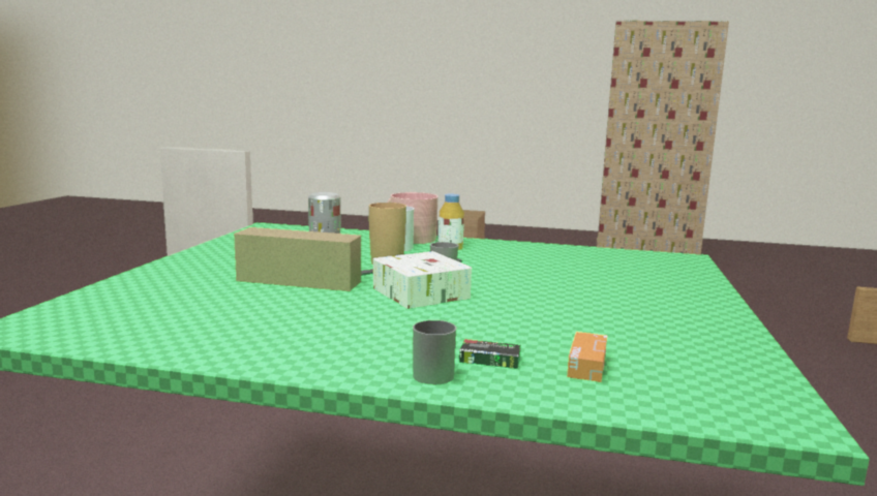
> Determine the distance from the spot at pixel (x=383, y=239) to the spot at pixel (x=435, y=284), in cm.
22.5 cm
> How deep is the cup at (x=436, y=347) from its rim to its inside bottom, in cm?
5.0 cm
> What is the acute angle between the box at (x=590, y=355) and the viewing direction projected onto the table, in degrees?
17 degrees
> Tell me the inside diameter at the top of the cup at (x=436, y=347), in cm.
4.4 cm
